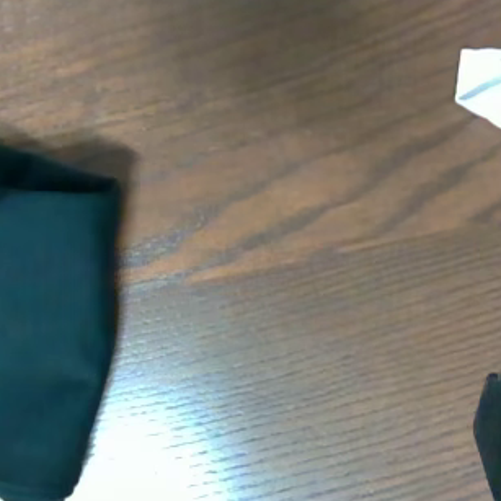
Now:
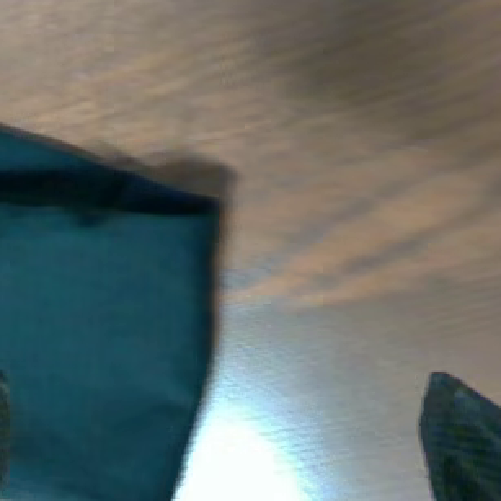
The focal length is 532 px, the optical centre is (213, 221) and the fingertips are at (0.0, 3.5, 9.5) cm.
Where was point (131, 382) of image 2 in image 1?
[35, 361]
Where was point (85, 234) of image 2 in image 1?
out of view
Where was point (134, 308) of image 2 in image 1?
[36, 287]
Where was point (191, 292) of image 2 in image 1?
[94, 271]
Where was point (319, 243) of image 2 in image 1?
[216, 221]
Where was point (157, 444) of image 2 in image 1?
[62, 422]
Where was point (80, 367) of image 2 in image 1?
out of view
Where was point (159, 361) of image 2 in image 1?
[62, 339]
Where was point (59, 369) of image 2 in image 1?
out of view
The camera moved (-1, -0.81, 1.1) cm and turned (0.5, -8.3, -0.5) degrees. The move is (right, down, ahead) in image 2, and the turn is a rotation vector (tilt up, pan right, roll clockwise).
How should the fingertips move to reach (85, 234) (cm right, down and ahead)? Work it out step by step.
Match in image 1: out of view, so can't triangulate
Depth by eye ≈ 24.6 cm
Right of the camera = (x − centre x) × depth / focal length = (85 − 213) × 24.6 / 532 = -5.9 cm
Down from the camera = (y − centre y) × depth / focal length = (234 − 221) × 24.6 / 532 = 0.6 cm
Offset = (right, down, depth) − fingertips = (-5.9, 0.6, 24.6) − (0.0, 3.5, 9.5) = (-5.9, -2.9, 15.1) cm
If I closed now, would that point be between the fingertips? no
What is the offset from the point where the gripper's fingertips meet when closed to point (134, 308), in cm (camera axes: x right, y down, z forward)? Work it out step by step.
Match in image 1: (36, 287)
Lens distortion: small
Without the rotation = (36, 287) rotated by (-0.5, 8.3, 0.5) degrees = (118, 288)
Parallax in y = 288 − 308 = -20 px
Pixels from centre = 288 − 221 = 67 px
Depth = (focal length × move down − pixels from centre × move ahead) / parallax = (532 × (-0.81) − 67 × 1.1) / (-20) = (-430.92 − 73.7) / (-20) = -504.62 / (-20) = 25.2 cm
Right of the camera = (x − centre x) × depth / focal length = (134 − 213) × 25.2 / 532 = -3.7 cm
Down from the camera = (y − centre y) × depth / focal length = (308 − 221) × 25.2 / 532 = 4.1 cm
Offset = (right, down, depth) − fingertips = (-3.7, 4.1, 25.2) − (0.0, 3.5, 9.5) = (-3.7, 0.6, 15.7) cm
If I closed now, would that point be between the fingertips? no
